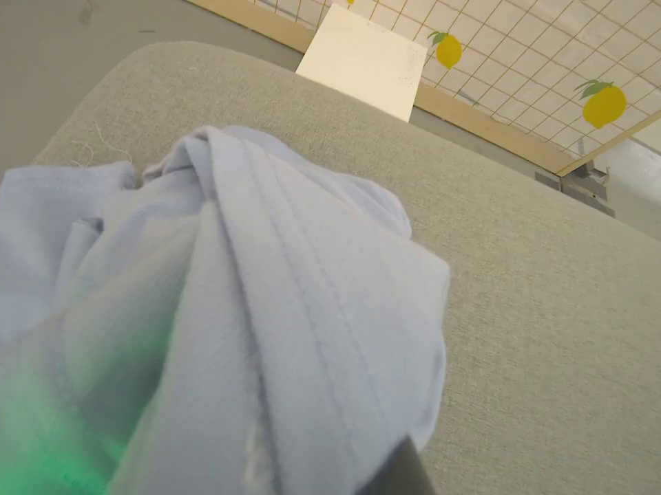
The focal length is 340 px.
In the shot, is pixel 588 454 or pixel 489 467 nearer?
pixel 489 467

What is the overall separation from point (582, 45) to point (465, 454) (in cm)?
76.2

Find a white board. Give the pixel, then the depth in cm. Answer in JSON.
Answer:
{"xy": [364, 62], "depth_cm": 64.7}

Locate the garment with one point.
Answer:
(264,289)

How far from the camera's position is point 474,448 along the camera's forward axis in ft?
0.687

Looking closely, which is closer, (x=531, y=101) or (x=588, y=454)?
(x=588, y=454)

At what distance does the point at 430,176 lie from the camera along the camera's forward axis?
11.21 inches

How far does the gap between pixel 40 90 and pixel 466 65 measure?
0.876 metres

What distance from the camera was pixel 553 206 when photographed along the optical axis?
1.050 ft

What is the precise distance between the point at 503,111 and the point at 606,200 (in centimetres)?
43.9

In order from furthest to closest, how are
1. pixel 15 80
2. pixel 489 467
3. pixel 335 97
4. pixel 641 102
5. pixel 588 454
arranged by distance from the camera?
pixel 641 102 > pixel 15 80 > pixel 335 97 > pixel 588 454 > pixel 489 467

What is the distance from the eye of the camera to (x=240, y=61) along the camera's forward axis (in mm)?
286

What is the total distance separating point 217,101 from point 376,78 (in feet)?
1.535

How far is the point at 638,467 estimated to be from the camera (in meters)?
0.240

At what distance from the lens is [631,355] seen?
0.276 m

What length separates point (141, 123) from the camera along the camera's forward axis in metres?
0.231

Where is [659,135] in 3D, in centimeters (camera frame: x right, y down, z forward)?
(87.5, -29.9, 94.7)

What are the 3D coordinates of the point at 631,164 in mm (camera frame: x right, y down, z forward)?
(881, -244, 1050)

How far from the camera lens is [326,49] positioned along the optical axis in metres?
0.631
